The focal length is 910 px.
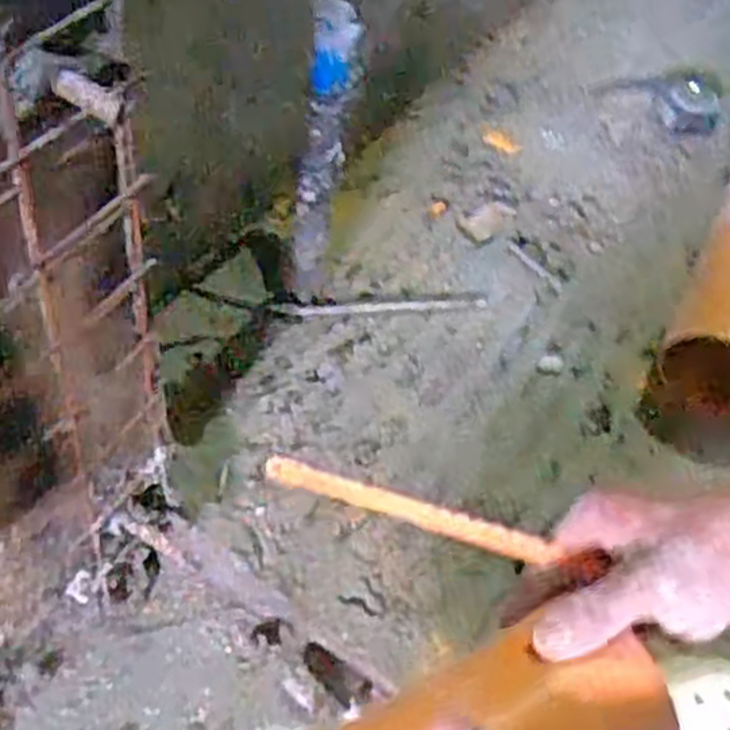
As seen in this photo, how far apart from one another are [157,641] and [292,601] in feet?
0.29

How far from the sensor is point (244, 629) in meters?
0.61

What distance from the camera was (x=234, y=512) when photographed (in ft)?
2.05

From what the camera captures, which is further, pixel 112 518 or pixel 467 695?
pixel 112 518

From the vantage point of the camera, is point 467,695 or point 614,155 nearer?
point 467,695

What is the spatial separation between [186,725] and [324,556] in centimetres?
12.8

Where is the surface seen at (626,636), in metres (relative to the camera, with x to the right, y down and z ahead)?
(0.121, 0.123, 0.455)

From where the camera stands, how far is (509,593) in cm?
60.3

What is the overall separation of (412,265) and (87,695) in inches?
19.41

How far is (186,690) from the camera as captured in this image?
0.59m

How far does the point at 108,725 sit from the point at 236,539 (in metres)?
0.13

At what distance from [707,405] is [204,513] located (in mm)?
403

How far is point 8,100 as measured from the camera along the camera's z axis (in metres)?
0.32

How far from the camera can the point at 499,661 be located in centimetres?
45.6

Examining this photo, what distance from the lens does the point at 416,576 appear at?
614mm

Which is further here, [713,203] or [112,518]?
[713,203]

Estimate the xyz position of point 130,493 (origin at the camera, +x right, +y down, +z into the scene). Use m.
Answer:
(-0.153, 0.080, 0.598)

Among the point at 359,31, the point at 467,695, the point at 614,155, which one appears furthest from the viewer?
the point at 614,155

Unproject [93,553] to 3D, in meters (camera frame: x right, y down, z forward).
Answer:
(-0.174, 0.117, 0.594)

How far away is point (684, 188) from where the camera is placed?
0.94 m

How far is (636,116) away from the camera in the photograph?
93.7cm

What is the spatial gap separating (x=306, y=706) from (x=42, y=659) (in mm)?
165

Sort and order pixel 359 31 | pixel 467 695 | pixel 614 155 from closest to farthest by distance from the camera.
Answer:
pixel 467 695 < pixel 359 31 < pixel 614 155
